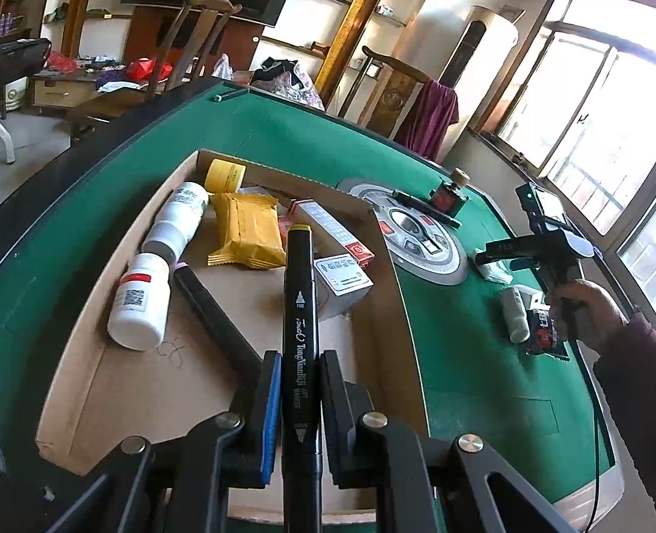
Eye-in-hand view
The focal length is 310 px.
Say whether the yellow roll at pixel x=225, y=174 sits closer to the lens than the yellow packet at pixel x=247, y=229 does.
no
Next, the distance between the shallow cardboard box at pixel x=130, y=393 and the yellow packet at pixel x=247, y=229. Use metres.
approx. 0.143 meters
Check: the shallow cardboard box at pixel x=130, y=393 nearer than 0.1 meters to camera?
no
